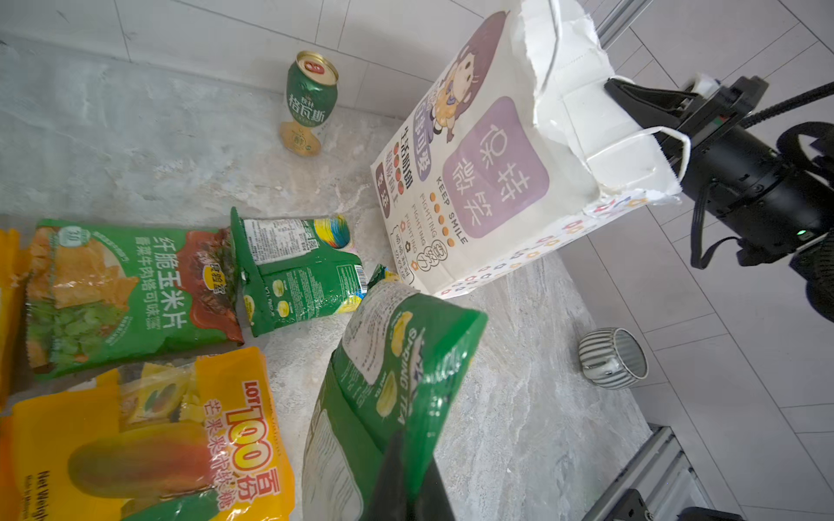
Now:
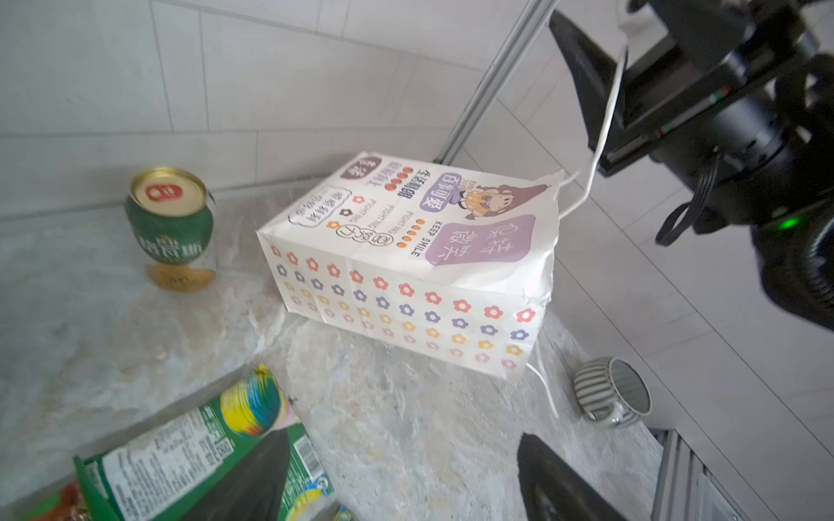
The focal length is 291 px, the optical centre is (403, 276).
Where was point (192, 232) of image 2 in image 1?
[323, 101]
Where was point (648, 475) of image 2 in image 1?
[630, 442]
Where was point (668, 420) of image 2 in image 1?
[666, 417]
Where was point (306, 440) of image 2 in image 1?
[361, 268]
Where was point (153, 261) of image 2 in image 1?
[291, 118]
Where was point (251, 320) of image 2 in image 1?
[336, 191]
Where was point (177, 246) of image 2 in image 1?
[311, 108]
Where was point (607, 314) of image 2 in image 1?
[628, 304]
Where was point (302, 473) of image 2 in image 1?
[356, 284]
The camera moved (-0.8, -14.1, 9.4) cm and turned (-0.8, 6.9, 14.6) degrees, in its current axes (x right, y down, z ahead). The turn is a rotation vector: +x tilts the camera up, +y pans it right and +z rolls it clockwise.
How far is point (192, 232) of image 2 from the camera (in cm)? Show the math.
In image 1: (323, 101)
Lens distortion: small, but non-square pixels can throw off triangulation
Depth ≈ 25.9 cm
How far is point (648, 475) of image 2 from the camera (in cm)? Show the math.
In image 1: (630, 442)
Lens distortion: small, but non-square pixels can throw off triangulation
Depth ≈ 48.5 cm
